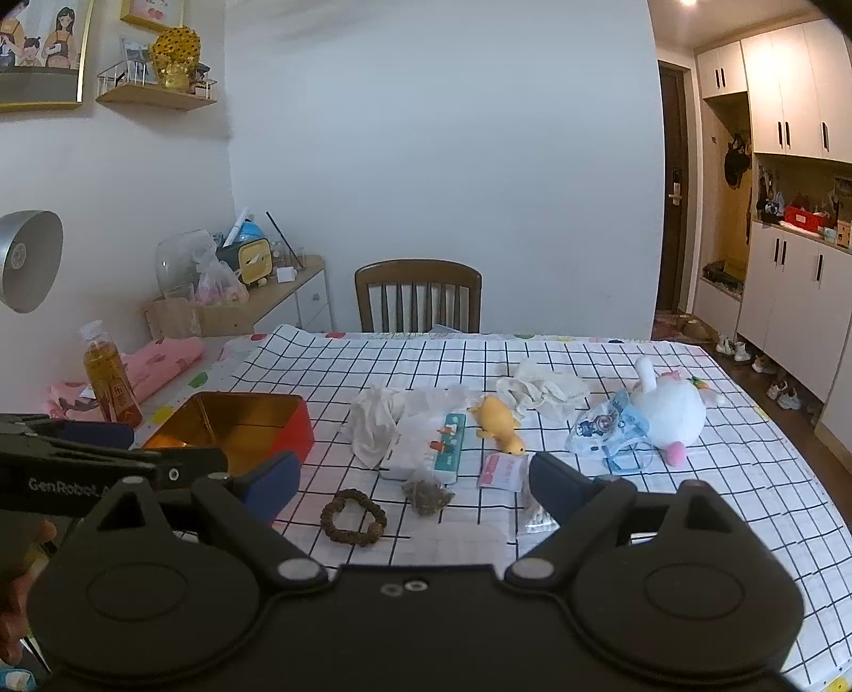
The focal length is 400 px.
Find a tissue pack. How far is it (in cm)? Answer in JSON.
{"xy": [424, 441], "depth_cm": 45.8}
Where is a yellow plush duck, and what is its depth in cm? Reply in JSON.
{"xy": [492, 414], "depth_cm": 48.8}
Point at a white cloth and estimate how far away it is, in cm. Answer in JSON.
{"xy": [537, 387], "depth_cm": 52.3}
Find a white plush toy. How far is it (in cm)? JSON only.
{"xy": [672, 402], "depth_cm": 40.1}
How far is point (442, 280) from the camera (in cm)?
130.0
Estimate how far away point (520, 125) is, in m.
1.146
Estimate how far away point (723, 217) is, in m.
2.320
